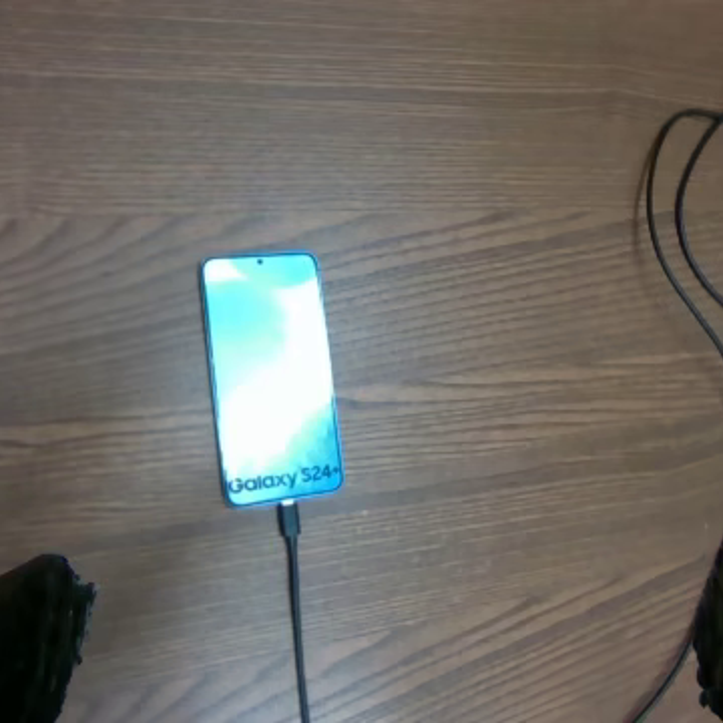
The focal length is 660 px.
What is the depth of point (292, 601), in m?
0.412
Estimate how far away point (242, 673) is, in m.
0.399
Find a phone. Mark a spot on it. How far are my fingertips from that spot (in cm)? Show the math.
Where the fingertips would meet: pixel (393, 593), depth ≈ 9.5 cm
Phone: pixel (262, 288), depth ≈ 41.6 cm
Ahead = object depth − fingertip depth = 41.6 − 9.5 = 32.1 cm
Right of the fingertips ≈ -8.7 cm
Down from the fingertips ≈ -8.1 cm
Distance = √(ahead² + right² + down²) = √(32.1² + (-8.7)² + (-8.1)²) = 34.2 cm
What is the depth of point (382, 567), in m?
0.435
